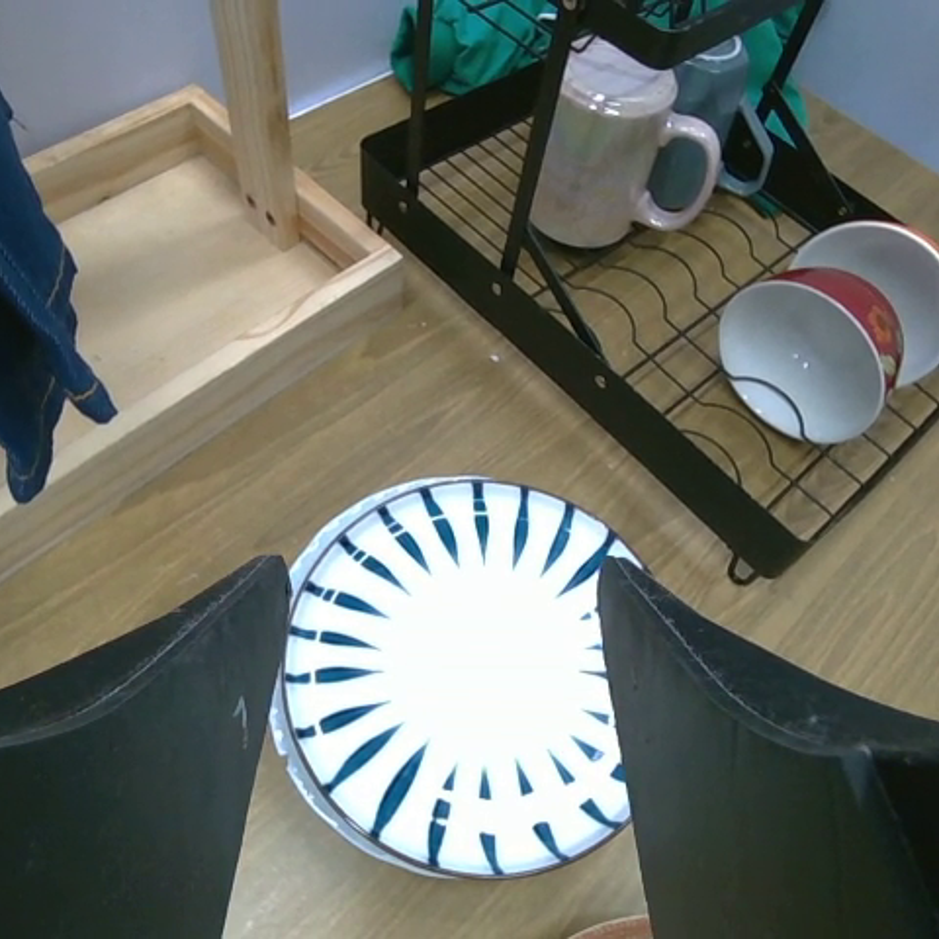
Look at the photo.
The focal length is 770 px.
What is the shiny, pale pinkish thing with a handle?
It is a mug.
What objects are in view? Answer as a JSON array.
["plate", "mugs", "bowls", "black wire rack", "wooden tray stand", "blue denim fabric", "green cloth", "table", "gripper fingers"]
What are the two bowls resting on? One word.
Rack
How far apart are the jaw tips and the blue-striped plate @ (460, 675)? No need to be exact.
0.25 metres
